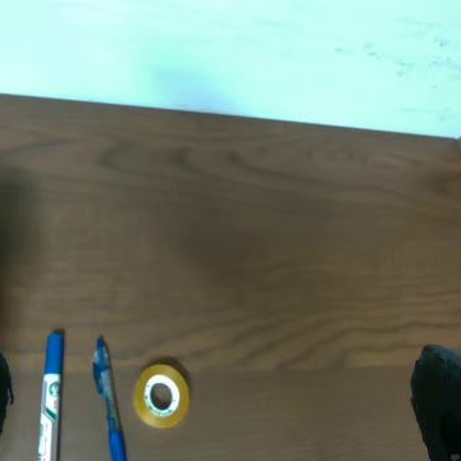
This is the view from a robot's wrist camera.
Measured along the approach axis, the fingertips are short of the blue pen at (101, 364) by 10 inches.
Lining the jaws up with the yellow tape roll at (161, 415) requires a translation of 2 inches to the left and 10 inches down.
Taken left-right from the claw, the blue pen at (101, 364) is located 4 inches to the left.
Straight-line range from the fingertips to the marker at (53, 370): 14 inches.
